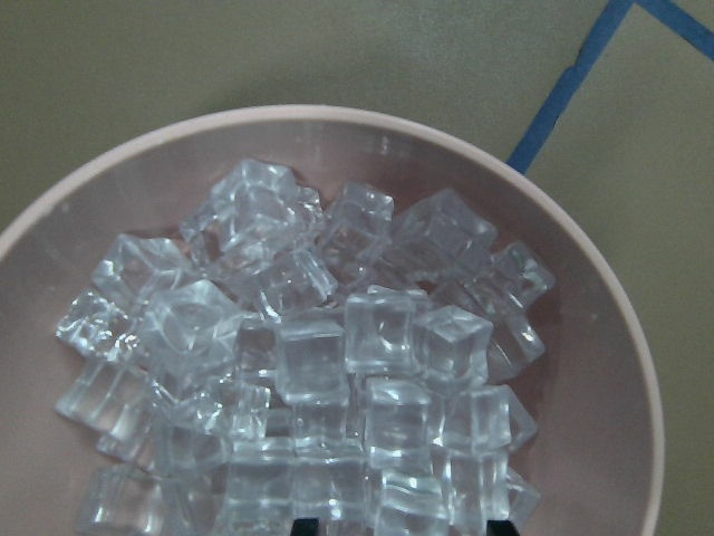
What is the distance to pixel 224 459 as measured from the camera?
0.582 feet

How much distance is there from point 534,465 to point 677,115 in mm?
170

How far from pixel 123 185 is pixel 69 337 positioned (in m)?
0.06

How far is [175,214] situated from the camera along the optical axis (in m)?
0.17

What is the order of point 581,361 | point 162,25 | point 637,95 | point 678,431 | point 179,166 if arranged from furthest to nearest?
point 678,431
point 637,95
point 162,25
point 581,361
point 179,166

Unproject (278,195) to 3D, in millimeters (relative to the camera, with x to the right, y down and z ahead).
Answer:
(-25, -22, 163)

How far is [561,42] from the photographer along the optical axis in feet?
0.75

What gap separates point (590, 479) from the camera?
0.17 m

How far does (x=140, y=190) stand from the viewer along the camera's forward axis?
0.14m

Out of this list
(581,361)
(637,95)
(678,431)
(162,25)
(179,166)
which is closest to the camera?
(179,166)

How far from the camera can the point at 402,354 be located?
0.568 ft

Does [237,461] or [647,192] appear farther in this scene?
[647,192]

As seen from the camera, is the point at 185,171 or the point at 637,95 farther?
the point at 637,95

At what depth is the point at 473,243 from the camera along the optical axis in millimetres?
168

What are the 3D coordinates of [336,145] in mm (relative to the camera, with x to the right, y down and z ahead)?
(-6, -34, 146)

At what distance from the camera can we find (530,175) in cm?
23.4

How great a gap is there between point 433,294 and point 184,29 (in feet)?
0.49

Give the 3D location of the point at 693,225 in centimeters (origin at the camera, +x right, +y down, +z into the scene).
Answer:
(15.8, -2.0, 24.3)

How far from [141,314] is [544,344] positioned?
0.14 metres

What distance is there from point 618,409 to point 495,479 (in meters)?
0.05

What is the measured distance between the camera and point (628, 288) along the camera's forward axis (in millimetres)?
244

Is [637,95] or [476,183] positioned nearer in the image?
[476,183]

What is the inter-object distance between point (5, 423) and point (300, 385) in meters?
0.09
